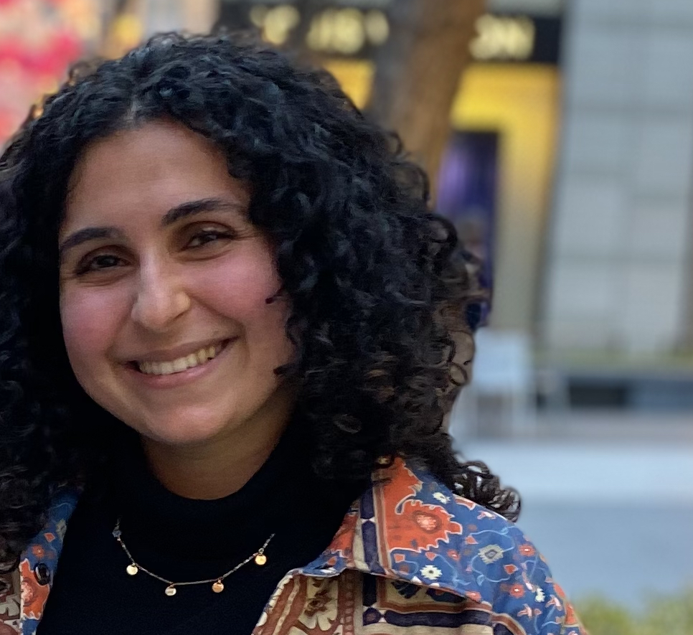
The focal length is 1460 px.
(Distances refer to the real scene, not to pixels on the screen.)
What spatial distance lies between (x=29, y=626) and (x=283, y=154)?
0.62 metres

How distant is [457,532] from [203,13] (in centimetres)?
1556

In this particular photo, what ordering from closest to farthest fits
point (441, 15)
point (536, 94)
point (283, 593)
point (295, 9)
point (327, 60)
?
point (283, 593) → point (441, 15) → point (295, 9) → point (327, 60) → point (536, 94)

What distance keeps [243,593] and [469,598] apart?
27cm

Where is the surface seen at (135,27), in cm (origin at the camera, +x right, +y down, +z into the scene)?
(-328, -453, 2239)

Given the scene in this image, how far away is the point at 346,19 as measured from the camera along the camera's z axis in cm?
1470

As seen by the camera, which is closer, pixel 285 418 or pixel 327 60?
pixel 285 418

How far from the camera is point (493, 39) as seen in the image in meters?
17.2

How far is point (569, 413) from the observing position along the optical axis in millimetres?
14531

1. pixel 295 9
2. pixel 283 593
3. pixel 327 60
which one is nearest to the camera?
pixel 283 593

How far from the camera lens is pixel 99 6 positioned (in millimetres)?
23460

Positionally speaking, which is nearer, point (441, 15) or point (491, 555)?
point (491, 555)

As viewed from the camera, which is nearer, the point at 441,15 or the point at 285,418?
the point at 285,418

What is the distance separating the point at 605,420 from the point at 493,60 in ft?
17.0

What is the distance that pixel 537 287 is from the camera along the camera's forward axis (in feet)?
58.8

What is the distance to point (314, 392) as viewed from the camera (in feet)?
5.50

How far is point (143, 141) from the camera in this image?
1.65 meters

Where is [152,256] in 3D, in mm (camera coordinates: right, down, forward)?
(-218, -68, 1627)

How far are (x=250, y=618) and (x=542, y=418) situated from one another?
489 inches

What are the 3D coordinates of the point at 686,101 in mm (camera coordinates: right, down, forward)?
(3975, -2540, 17347)

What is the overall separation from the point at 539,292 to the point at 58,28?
7618mm

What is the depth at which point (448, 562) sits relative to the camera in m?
1.59

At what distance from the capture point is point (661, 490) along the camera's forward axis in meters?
10.6
